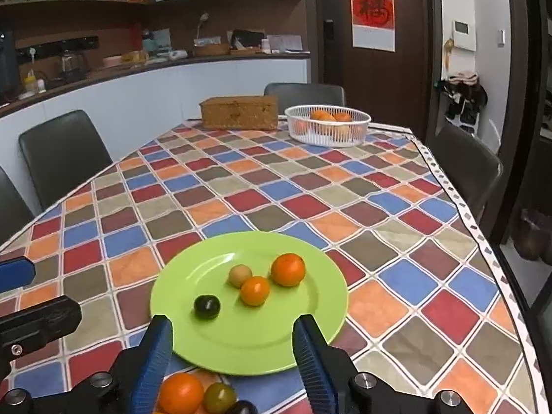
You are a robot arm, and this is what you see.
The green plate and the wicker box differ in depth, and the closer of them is the green plate.
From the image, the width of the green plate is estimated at 0.21 meters.
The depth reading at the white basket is 0.76 meters.
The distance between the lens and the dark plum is 0.31 meters.
